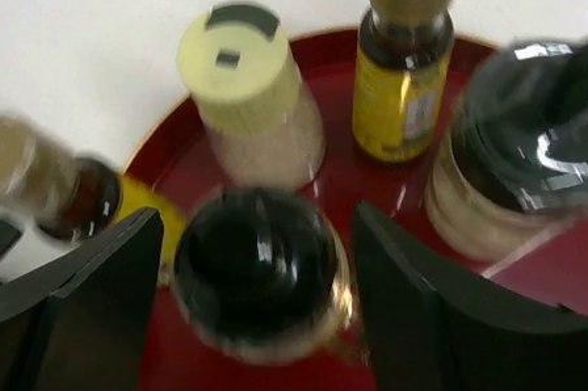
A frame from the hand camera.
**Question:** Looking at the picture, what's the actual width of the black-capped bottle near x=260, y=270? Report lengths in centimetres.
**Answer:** Best guess: 5.7 centimetres.

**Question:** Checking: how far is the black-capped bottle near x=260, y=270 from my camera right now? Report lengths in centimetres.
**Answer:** Its depth is about 14.5 centimetres.

